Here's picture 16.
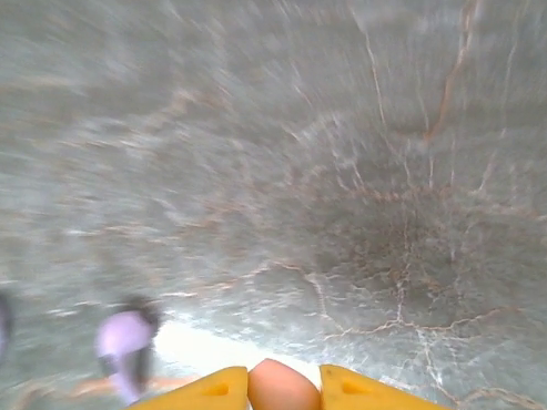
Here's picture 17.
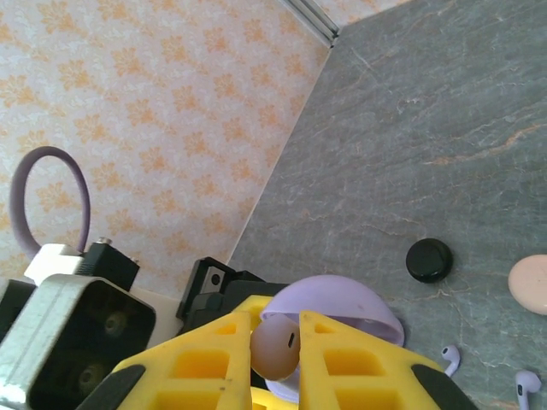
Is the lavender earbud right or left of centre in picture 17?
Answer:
Right.
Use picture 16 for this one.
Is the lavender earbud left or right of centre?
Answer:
Left.
